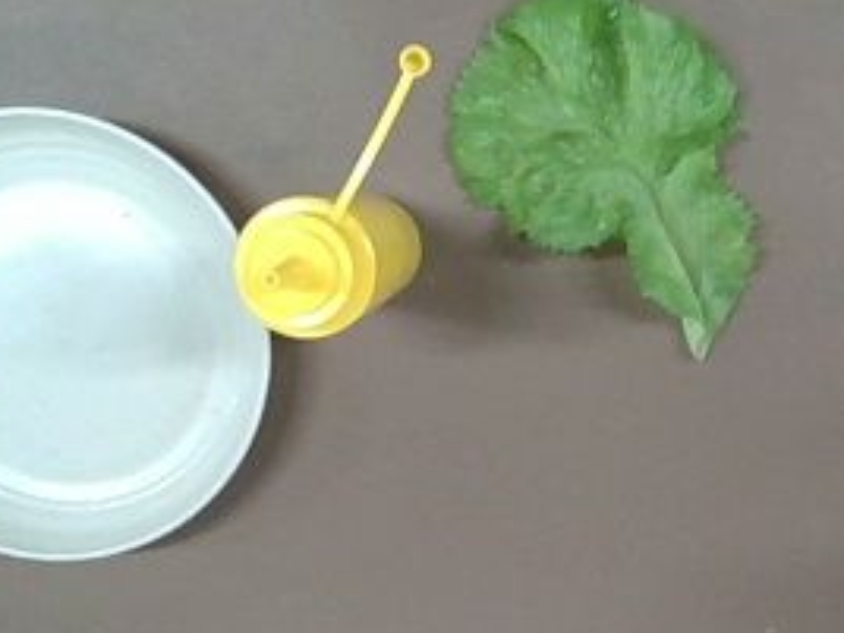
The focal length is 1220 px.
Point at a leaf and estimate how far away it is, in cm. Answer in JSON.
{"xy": [596, 108], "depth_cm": 51.8}
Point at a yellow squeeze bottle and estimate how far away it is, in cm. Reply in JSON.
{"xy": [316, 259], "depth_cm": 40.1}
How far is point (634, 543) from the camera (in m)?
0.57
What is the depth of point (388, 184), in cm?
54.1
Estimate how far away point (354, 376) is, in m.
0.56
